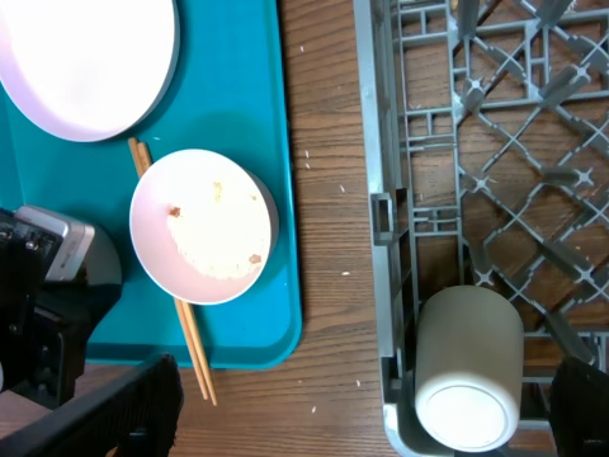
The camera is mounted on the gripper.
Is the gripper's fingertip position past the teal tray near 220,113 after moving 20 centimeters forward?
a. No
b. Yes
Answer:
a
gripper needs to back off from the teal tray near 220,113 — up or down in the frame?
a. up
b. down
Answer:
b
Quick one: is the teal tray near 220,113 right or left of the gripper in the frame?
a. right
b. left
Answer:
b
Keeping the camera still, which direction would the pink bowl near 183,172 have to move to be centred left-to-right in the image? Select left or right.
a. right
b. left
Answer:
a
